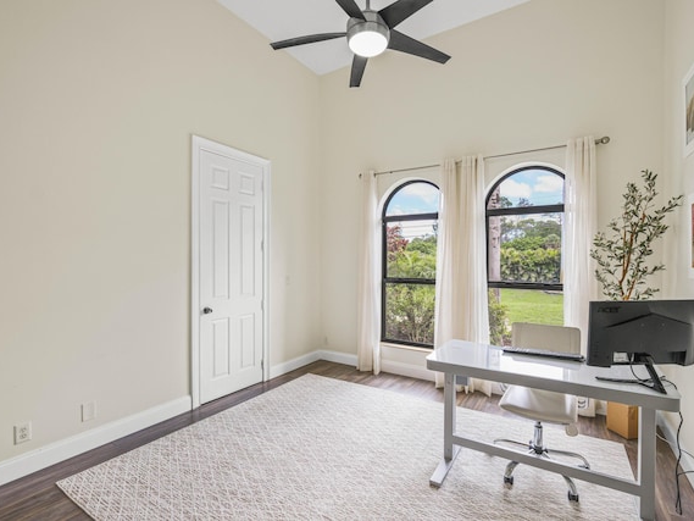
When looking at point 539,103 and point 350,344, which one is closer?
point 539,103

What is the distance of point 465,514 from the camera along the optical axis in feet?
6.58

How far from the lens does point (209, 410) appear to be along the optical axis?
11.3ft

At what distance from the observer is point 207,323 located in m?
3.64

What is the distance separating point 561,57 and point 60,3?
423cm

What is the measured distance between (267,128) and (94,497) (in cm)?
371

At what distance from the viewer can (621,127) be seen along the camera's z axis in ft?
10.4

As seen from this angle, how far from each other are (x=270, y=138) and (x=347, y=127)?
3.65 ft

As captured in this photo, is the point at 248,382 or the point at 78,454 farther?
the point at 248,382

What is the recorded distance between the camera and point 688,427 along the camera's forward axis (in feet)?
7.84

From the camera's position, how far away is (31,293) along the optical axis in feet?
8.10

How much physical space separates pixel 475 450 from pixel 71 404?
116 inches

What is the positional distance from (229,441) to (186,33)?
3.67 meters

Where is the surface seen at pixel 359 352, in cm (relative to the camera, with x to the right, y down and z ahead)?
(16, 117, 456)

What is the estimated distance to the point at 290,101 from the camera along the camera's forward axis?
4.62m

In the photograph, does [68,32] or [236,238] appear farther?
[236,238]

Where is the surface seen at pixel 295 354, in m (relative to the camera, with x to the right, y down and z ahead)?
(-0.67, 1.24, 4.74)

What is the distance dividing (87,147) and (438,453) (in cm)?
349

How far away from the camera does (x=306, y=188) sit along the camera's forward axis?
4904 millimetres

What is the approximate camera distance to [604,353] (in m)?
1.85

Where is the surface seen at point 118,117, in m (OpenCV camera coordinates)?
(-1.84, -1.15, 2.93)

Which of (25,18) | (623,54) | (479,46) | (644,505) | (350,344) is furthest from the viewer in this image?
(350,344)

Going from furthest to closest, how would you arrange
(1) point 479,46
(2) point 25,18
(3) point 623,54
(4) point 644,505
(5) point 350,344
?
(5) point 350,344 → (1) point 479,46 → (3) point 623,54 → (2) point 25,18 → (4) point 644,505
